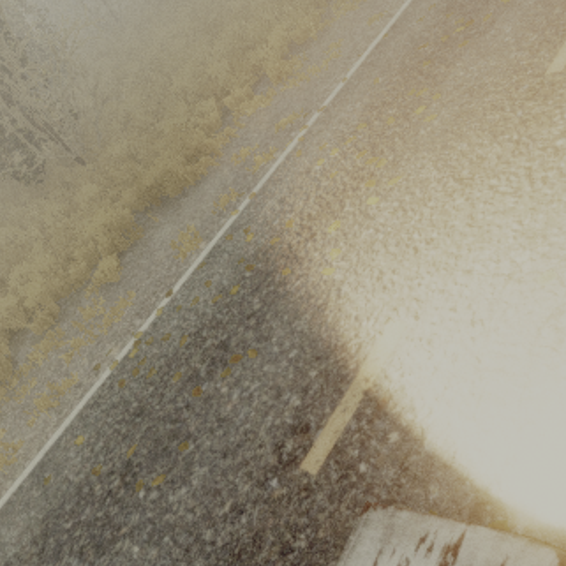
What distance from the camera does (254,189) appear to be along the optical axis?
329 inches

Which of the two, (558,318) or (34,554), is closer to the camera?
(558,318)

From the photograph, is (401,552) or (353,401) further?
(353,401)

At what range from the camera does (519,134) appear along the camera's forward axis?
585 cm

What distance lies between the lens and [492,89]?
670 centimetres

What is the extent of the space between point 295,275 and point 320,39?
7475 millimetres

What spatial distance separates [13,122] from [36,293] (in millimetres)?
7876

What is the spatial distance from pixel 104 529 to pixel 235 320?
8.12ft

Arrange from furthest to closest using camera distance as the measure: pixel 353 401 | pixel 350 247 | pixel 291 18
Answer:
1. pixel 291 18
2. pixel 350 247
3. pixel 353 401

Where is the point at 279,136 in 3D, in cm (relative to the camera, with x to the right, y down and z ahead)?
(-8, -243, 959)

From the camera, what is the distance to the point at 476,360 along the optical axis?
167 inches

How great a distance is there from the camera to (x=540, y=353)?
404 centimetres

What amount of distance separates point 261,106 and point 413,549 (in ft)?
31.1

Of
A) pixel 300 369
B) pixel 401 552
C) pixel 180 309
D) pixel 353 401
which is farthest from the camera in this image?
pixel 180 309

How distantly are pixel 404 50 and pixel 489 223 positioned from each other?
468 cm

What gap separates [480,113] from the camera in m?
6.48

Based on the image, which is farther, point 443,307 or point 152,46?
point 152,46

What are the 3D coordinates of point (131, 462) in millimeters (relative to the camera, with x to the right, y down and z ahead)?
(-1511, 1791, 5449)

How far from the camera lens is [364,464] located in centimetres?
410

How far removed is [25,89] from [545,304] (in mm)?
11170

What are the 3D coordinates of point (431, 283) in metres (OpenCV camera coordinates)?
(1.29, 0.01, 5.04)

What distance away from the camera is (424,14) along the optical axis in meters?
9.36

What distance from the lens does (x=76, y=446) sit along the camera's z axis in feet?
20.3
